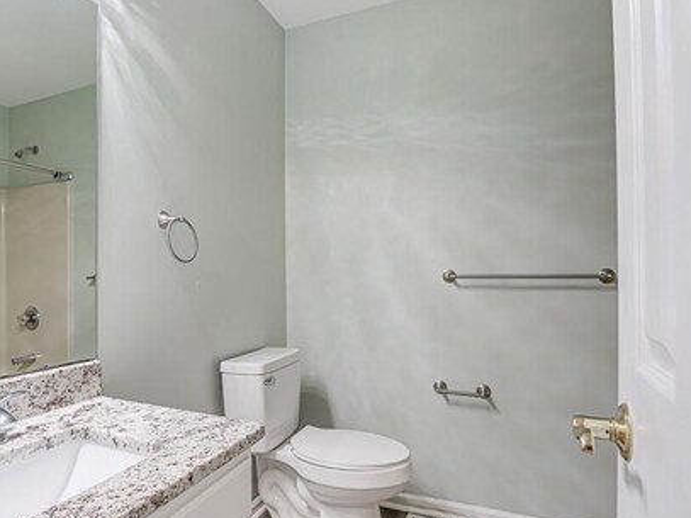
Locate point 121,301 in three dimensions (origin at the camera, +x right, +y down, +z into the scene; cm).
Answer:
(-70, 13, 128)

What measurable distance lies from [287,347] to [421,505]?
100cm

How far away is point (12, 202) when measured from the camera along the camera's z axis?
3.36ft

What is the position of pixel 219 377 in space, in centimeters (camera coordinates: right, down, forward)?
(-53, 49, 173)

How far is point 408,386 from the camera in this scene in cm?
213

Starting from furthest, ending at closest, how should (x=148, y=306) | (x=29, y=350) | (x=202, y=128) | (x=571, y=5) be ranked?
(x=571, y=5) > (x=202, y=128) > (x=148, y=306) > (x=29, y=350)

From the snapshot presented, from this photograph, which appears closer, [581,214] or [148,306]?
[148,306]

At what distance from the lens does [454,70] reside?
2145 mm

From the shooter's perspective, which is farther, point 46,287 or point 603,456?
point 603,456

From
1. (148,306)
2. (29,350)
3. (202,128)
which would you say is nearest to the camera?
(29,350)

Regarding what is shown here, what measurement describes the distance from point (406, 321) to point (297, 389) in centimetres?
62

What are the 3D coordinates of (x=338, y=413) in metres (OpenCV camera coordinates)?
(-0.05, 0.80, 2.22)

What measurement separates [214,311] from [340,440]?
752 mm

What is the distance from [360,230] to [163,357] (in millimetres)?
1173

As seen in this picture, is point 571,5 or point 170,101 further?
point 571,5

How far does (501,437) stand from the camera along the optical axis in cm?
201

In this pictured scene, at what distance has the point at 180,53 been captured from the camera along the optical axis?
62.6 inches

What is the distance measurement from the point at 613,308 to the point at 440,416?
86 cm

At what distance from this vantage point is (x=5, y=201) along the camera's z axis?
1005 mm

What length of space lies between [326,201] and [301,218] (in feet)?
0.54

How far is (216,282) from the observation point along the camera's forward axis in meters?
1.76

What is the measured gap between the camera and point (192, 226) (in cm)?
162

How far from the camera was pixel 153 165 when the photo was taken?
1433mm
